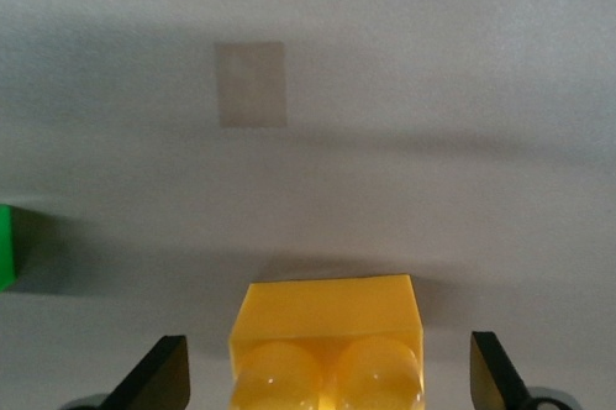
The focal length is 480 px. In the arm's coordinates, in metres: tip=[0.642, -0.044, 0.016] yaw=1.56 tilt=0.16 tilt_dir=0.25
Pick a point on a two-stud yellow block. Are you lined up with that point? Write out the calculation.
Two-stud yellow block: pixel (317, 347)
Going straight down, the gripper lands at: (331, 343)
Offset right in the image: about -0.004 m
Offset up in the image: about 0.003 m
Image right, in the arm's axes = (cos(yaw), sin(yaw)) = (cos(1.56), sin(1.56)) = (0.011, 1.000)
Image up, in the arm's axes = (-sin(yaw), cos(yaw)) = (-1.000, 0.011)
Move = offset right * image right + offset up * image up = -0.004 * (0.011, 1.000) + 0.003 * (-1.000, 0.011) = (-0.003, -0.004) m
New position = tip + move = (0.642, -0.044) + (-0.003, -0.004) = (0.639, -0.048) m
Distance to move = sqrt((-0.003)^2 + (-0.004)^2) = 0.005 m
Lined up (within 0.02 m)? 0.005 < 0.02, so yes
